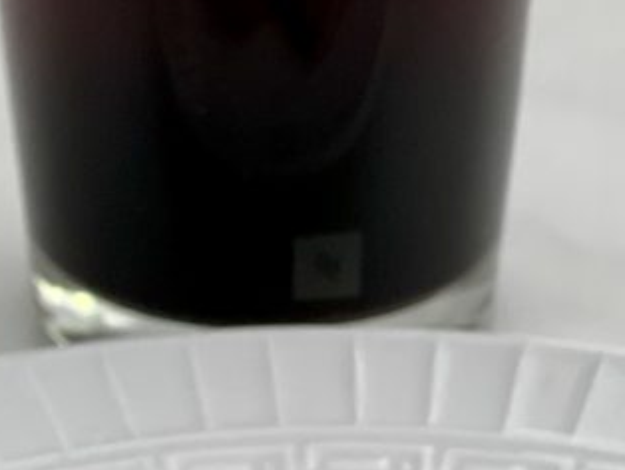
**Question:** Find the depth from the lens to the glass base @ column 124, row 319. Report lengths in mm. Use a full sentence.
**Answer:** Along the camera's viewing axis, the glass base @ column 124, row 319 is 488 millimetres out.

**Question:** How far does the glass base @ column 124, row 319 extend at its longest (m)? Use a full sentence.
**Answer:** The length of the glass base @ column 124, row 319 is about 0.058 metres.

